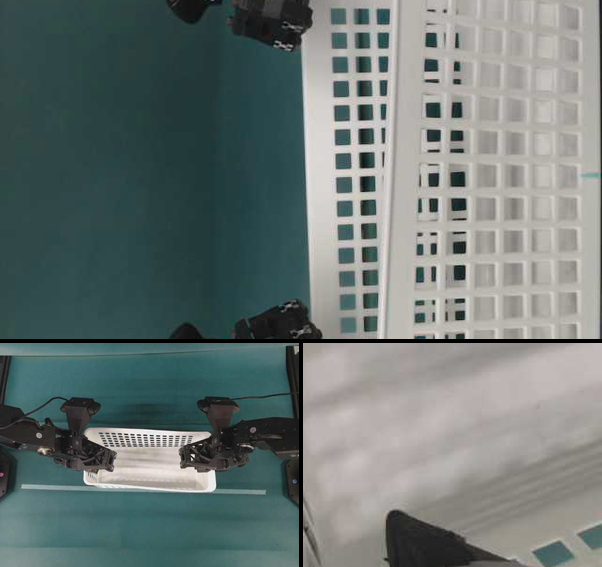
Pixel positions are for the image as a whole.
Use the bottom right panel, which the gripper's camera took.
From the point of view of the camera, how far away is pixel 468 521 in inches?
9.31

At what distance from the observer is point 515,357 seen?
22.3cm

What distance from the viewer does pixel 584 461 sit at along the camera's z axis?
0.824 feet

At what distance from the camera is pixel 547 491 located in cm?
24.6

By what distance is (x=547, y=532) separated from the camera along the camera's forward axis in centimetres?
23.5

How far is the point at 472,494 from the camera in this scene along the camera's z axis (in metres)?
0.24

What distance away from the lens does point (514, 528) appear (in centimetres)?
23.6

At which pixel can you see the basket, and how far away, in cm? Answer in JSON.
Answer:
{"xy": [491, 352], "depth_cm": 21.8}

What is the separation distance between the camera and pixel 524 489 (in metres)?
0.24
